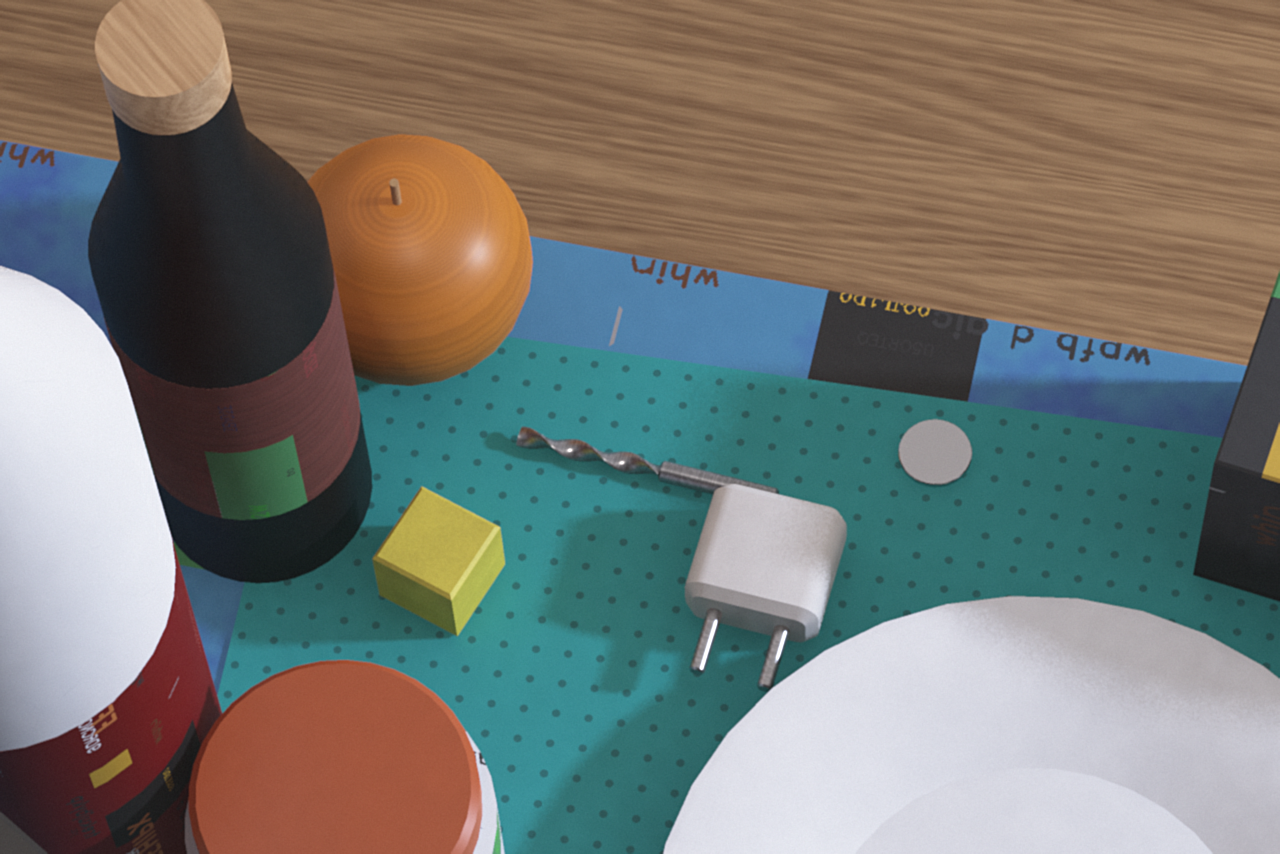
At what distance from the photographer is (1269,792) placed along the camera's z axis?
1.159m

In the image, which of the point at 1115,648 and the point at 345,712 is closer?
the point at 345,712

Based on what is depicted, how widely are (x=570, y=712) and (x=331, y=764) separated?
125mm

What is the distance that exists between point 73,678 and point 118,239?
12.8cm

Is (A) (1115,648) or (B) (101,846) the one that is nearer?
(B) (101,846)

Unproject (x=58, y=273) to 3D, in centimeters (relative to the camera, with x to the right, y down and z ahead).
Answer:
(-16.7, -4.4, 125.8)

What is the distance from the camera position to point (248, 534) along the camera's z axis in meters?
1.182

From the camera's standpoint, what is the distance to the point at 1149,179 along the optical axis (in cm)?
231.9

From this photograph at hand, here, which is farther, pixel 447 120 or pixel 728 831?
pixel 447 120

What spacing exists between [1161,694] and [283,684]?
0.243m

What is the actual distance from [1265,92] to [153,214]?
4.479 feet

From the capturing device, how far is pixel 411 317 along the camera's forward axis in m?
1.188

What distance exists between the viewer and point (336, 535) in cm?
120.4

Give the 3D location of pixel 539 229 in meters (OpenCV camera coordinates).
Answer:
(-0.053, -0.105, 2.317)

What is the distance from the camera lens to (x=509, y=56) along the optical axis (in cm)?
236.7

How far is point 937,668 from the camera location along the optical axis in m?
1.175

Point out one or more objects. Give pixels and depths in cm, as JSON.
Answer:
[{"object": "bottle", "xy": [223, 309], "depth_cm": 108.0}, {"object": "coin", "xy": [935, 453], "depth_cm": 121.9}]

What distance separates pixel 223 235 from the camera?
106.5cm
